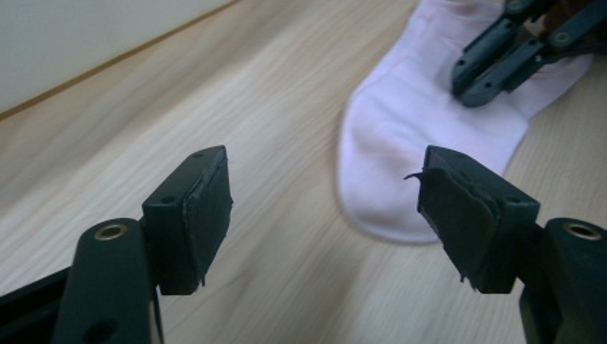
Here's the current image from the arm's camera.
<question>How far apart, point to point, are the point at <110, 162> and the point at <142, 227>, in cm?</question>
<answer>~8.0 cm</answer>
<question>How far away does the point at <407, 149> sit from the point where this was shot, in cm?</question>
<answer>Looks like 15.3 cm.</answer>
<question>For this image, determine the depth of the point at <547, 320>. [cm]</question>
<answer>About 6.0 cm from the camera.</answer>
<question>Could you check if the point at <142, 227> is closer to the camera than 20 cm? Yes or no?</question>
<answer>Yes.</answer>
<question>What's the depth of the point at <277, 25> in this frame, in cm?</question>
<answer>Estimated at 20.0 cm.</answer>
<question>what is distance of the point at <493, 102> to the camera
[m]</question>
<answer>I'd estimate 0.182 m.</answer>
